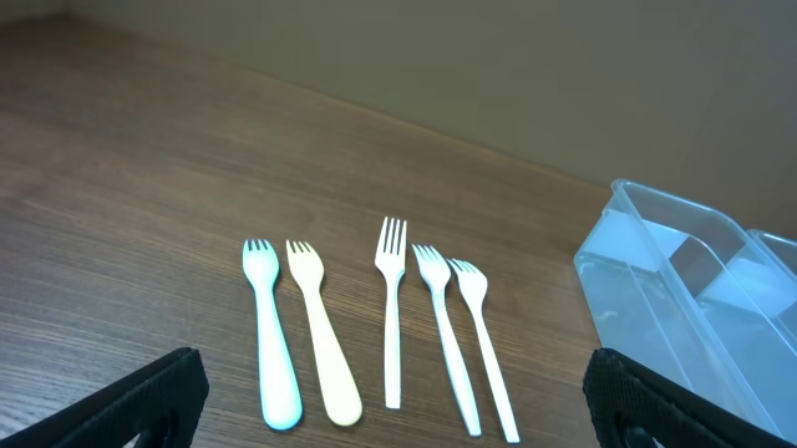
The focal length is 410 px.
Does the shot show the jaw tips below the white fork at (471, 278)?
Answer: yes
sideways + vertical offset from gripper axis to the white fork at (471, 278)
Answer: right 0.063 meters, then down 0.125 meters
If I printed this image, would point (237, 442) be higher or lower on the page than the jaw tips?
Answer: lower
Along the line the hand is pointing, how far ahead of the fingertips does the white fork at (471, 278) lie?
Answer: about 0.226 meters
